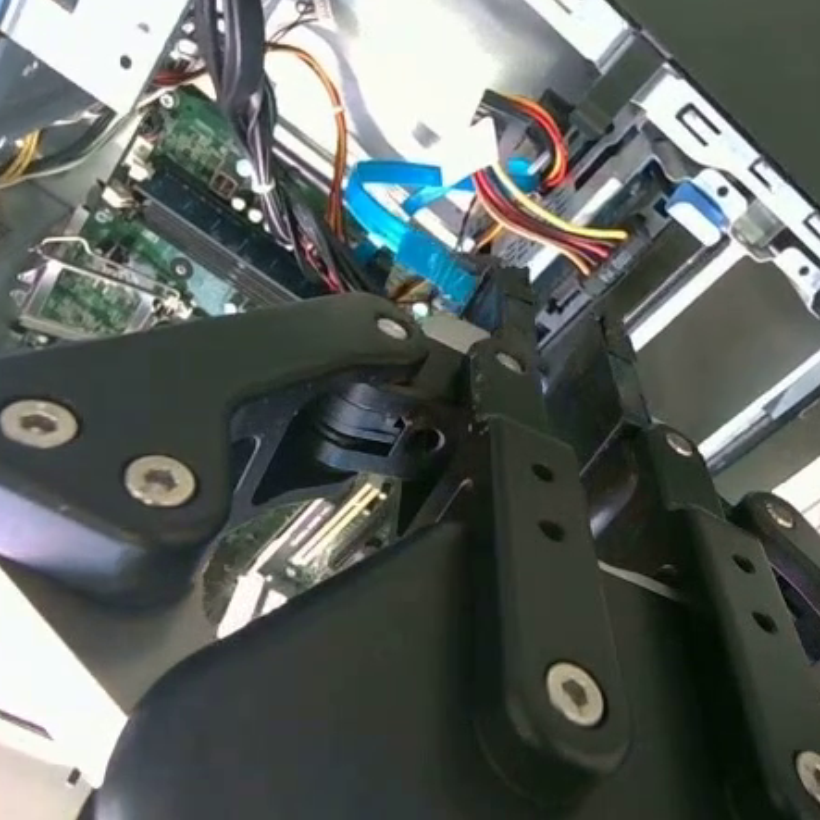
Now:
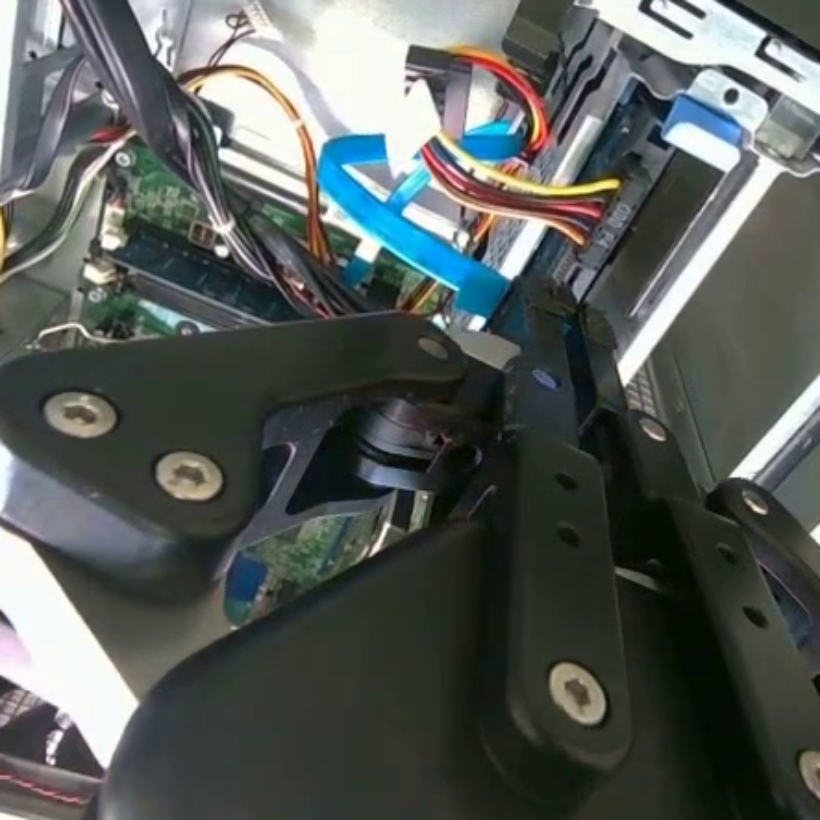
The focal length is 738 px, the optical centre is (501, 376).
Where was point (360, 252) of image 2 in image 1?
[369, 237]
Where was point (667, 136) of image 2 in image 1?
[669, 209]
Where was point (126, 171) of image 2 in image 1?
[166, 112]
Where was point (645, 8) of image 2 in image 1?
[679, 116]
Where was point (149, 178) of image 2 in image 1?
[184, 123]
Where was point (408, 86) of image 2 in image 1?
[476, 119]
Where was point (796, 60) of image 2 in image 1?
[775, 179]
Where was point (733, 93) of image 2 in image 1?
[724, 190]
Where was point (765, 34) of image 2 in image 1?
[758, 156]
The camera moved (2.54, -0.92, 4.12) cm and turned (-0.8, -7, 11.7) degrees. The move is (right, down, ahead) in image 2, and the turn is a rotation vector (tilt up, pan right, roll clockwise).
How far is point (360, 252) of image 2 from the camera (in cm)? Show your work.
In image 1: (369, 237)
Lens distortion: small
With the camera's turn undone = (369, 237) rotated by (0.8, 7, -11.7) degrees = (434, 249)
Parallax in x = 434 - 360 = 74 px
Pixels from centre = 434 - 501 = -67 px
Depth = (focal length * move right - pixels from centre * move ahead) / parallax = (738 * 2.54 - (-67) * 4.12) / 74 = (1874.52 - (-276.04)) / 74 = 2150.56 / 74 = 29.1 cm
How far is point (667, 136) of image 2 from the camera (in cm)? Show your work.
In image 1: (669, 209)
Lens distortion: small
With the camera's turn undone = (669, 209) rotated by (0.8, 7, -11.7) degrees = (727, 151)
Parallax in x = 727 - 667 = 60 px
Pixels from centre = 727 - 501 = 226 px
Depth = (focal length * move right - pixels from centre * move ahead) / parallax = (738 * 2.54 - 226 * 4.12) / 60 = (1874.52 - 931.12) / 60 = 943.4 / 60 = 15.7 cm
